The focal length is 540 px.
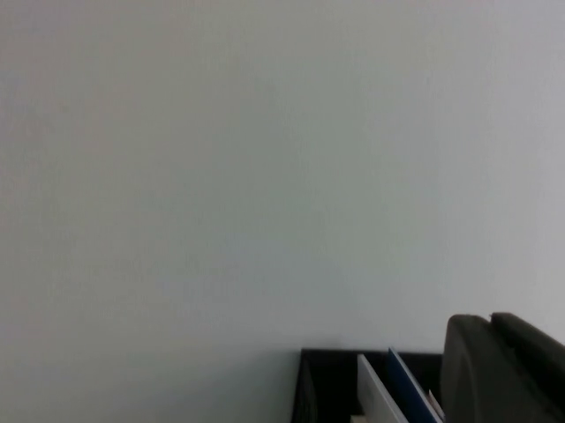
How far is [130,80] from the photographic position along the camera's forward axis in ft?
1.630

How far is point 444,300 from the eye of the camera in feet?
1.851

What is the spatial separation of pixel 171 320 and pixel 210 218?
0.108 m

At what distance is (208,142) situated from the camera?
0.511 metres

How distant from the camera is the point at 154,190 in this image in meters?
0.510

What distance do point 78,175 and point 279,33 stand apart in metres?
0.230

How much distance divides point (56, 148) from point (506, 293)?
1.550ft

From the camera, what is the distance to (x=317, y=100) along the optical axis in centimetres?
51.8

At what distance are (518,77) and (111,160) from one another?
40.5 centimetres

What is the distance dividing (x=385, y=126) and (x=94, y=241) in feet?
0.989

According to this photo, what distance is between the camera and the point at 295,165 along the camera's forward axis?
1.718 feet

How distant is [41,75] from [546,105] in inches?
19.21

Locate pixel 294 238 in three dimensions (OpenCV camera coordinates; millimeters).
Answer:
(10, 22, 534)

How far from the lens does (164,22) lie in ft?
1.625

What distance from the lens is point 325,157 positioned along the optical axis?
0.526 m

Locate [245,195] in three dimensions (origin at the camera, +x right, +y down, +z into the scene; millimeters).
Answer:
(-37, -21, 522)

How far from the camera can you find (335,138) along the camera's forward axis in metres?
0.525

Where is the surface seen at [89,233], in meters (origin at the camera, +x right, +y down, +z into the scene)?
(-0.183, 0.016, 0.509)
